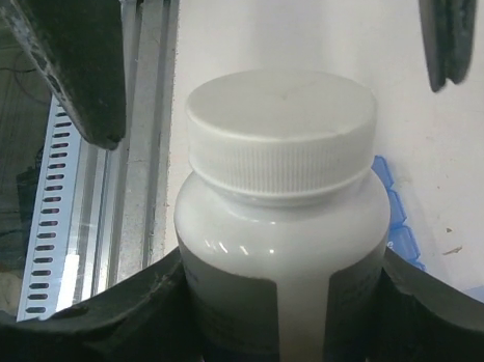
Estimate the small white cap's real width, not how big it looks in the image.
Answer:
Best guess: 34 mm.
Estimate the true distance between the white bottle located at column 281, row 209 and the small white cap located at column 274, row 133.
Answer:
I'd say 15 mm.
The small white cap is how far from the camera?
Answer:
Somewhere near 69 mm.
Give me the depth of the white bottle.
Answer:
Maybe 76 mm.
